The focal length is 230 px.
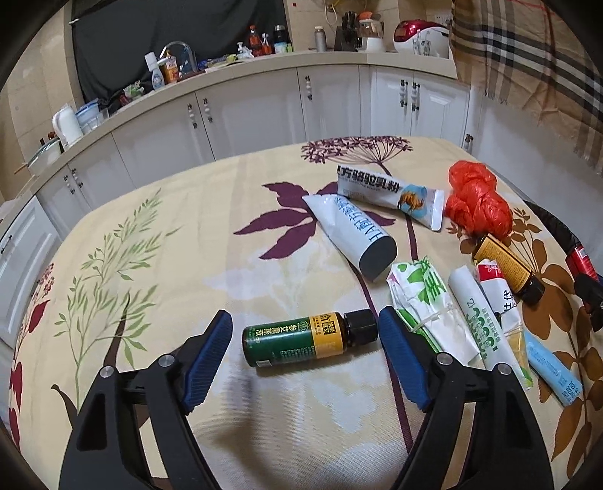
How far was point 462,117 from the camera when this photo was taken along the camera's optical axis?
48.6cm

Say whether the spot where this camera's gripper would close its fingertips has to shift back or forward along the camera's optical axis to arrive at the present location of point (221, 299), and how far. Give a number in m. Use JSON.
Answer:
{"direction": "forward", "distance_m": 0.023}

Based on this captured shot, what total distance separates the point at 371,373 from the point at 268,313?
0.239ft

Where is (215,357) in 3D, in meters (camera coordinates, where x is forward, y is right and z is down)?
(0.087, -0.039, 0.045)

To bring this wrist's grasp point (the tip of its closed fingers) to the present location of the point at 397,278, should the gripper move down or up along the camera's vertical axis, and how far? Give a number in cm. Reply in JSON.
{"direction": "up", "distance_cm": 2.0}

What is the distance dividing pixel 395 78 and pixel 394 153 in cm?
74.0

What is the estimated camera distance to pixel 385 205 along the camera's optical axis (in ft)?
0.63

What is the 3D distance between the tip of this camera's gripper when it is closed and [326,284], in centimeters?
3.0

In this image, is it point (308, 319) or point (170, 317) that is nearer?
point (308, 319)

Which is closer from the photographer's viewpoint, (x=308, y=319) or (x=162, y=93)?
(x=308, y=319)

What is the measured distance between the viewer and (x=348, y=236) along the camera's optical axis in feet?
0.48

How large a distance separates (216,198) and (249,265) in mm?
121

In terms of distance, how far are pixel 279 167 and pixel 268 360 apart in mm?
238

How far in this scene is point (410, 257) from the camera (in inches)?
6.32

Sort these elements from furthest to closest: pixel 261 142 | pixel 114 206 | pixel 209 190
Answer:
pixel 261 142 → pixel 114 206 → pixel 209 190

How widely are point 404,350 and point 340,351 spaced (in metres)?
0.04

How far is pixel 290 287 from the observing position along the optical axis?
0.15 metres

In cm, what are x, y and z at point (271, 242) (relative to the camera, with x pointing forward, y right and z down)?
(18.7, -2.7, -0.9)

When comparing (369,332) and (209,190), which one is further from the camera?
(209,190)

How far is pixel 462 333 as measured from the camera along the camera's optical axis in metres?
0.09

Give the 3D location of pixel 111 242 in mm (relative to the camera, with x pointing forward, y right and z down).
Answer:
(227, -256, -15)

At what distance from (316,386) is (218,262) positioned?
12.0cm

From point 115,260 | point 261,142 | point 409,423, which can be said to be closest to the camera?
point 409,423

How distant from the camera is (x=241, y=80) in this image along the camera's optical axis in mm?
726

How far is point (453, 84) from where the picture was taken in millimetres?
450

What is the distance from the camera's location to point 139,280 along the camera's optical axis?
17.3cm

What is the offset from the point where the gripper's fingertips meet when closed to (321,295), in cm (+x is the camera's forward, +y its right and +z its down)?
(1.8, 1.1, -0.7)
